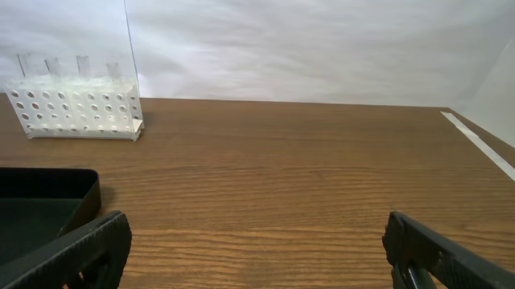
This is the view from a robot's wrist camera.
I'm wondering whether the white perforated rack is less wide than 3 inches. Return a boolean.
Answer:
False
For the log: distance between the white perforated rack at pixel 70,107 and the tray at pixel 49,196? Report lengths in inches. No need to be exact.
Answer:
The distance is about 6 inches.
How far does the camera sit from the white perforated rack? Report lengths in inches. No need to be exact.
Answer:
I'd estimate 16 inches.
